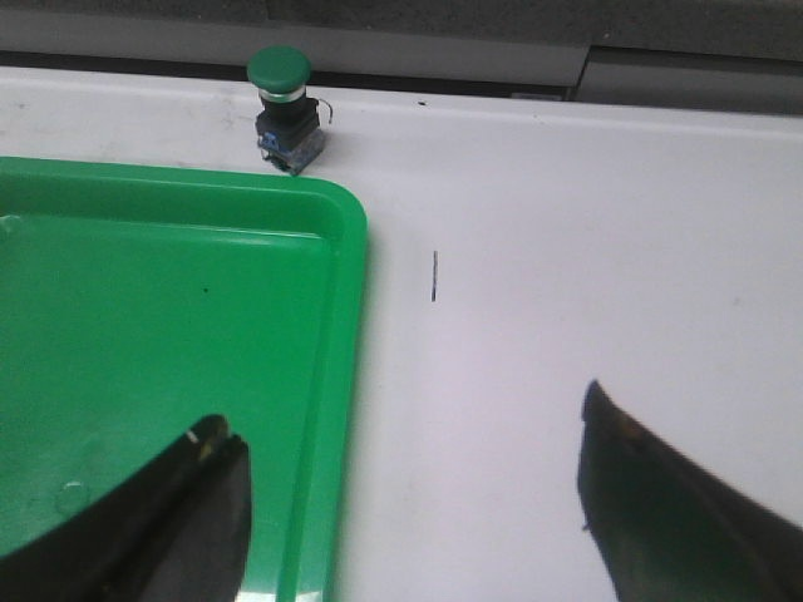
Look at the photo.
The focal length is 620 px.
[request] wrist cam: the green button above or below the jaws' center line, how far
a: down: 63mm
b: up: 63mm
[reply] b: up: 63mm
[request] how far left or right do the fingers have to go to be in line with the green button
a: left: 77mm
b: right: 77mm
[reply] a: left: 77mm
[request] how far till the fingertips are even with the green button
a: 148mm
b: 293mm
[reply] b: 293mm
